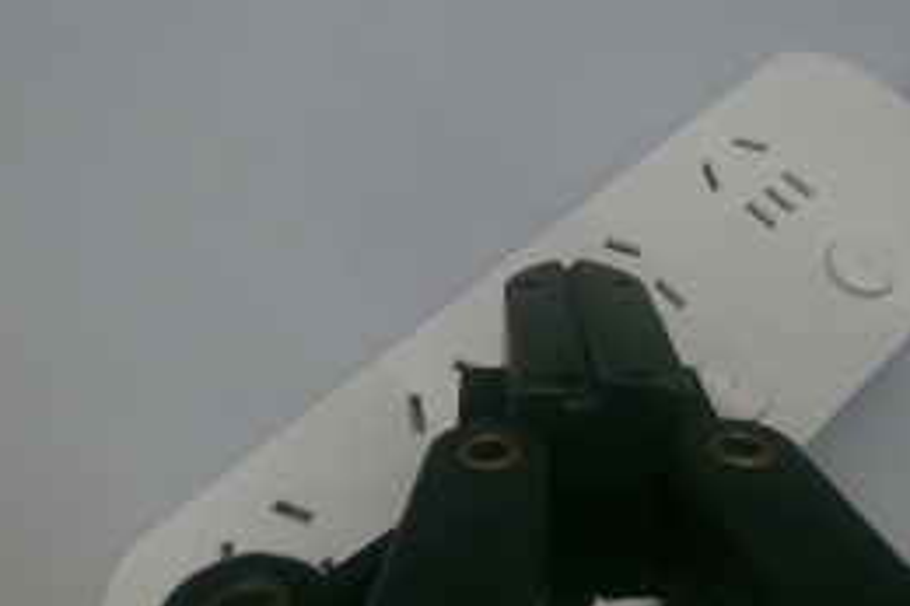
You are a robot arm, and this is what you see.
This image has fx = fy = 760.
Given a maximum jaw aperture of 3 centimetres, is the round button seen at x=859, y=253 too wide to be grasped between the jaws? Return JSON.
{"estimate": false}

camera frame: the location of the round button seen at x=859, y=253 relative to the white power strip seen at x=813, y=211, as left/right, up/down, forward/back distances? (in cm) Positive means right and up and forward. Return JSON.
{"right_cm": 0.7, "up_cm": -0.9, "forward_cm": -0.7}

